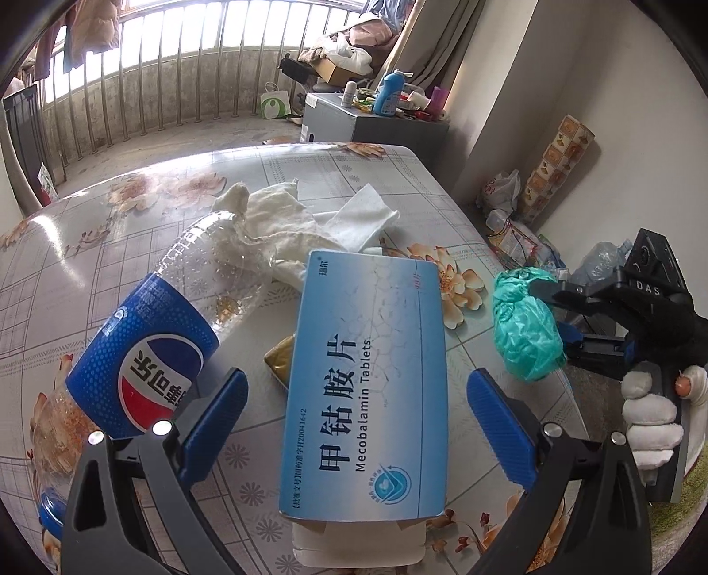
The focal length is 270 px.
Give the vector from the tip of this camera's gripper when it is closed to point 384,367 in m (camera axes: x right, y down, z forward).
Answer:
(0.012, -0.007, -0.025)

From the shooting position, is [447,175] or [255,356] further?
[447,175]

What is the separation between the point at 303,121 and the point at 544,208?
143.4cm

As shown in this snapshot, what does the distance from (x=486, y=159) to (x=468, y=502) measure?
1.42 metres

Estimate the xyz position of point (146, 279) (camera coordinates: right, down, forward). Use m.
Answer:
(-0.106, -0.009, 0.108)

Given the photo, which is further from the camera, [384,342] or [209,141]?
[209,141]

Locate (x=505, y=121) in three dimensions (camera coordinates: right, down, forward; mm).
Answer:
(717, -841, 947)

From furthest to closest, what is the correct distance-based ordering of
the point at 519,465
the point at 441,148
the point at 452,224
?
the point at 441,148 → the point at 452,224 → the point at 519,465

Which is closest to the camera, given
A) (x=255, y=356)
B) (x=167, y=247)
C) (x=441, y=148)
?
(x=255, y=356)

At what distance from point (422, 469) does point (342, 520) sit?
0.04 metres

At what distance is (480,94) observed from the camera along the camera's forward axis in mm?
882

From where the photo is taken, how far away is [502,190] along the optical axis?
120.0 cm

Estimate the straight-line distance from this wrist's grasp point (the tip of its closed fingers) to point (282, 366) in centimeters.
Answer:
4.3

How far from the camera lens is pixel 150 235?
19.8cm

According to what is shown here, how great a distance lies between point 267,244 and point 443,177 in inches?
52.07

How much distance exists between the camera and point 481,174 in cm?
120.0

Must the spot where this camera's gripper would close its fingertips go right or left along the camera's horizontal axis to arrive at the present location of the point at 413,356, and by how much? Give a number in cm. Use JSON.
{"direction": "right", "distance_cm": 2.4}

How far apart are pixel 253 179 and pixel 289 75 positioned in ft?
4.98

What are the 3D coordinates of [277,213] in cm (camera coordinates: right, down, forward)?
(-6.8, -7.4, 22.2)

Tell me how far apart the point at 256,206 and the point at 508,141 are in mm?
1412

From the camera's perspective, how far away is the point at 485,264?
0.923ft

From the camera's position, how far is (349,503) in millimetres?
77

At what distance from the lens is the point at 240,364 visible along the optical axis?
0.521ft

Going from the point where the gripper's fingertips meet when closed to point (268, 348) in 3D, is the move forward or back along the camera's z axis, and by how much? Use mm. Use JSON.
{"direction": "forward", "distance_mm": 40}

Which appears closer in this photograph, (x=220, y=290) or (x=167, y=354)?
(x=167, y=354)

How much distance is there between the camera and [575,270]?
1.11m

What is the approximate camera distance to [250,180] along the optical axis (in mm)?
272
